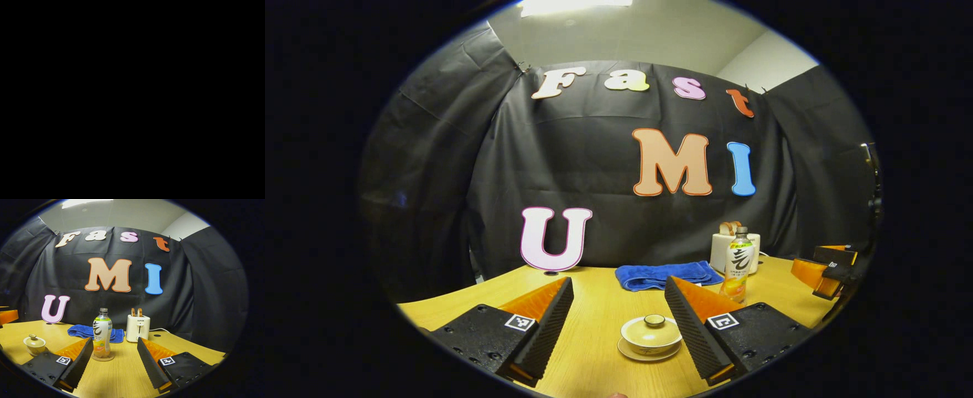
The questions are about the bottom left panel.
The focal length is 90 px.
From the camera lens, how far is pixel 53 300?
600mm

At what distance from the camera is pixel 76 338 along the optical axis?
381 mm

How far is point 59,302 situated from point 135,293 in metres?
0.717

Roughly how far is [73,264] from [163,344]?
39.56 inches

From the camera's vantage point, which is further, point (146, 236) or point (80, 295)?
point (146, 236)

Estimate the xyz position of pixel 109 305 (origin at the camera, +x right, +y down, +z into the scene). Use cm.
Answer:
(-18.3, 6.0, 69.8)

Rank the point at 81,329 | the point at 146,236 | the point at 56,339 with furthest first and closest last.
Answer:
the point at 146,236 → the point at 81,329 → the point at 56,339

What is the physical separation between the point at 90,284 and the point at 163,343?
70.3 cm

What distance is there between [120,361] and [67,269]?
901mm

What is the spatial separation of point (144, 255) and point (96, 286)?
564mm

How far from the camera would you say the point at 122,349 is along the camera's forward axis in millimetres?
361

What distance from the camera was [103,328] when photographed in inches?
10.26

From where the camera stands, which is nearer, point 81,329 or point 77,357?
point 77,357

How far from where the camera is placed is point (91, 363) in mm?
205

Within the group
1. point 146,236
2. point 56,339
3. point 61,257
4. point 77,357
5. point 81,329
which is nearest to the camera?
point 77,357

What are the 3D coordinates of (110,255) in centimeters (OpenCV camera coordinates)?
(-17.9, -44.5, 70.0)

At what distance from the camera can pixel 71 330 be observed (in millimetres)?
420

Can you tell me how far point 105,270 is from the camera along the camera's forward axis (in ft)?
2.171

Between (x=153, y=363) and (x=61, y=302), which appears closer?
(x=153, y=363)

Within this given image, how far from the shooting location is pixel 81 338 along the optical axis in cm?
40.2

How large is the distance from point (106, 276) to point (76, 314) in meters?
0.455

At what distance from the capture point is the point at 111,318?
708mm

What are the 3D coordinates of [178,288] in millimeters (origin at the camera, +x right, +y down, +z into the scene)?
(461, -110, 798)
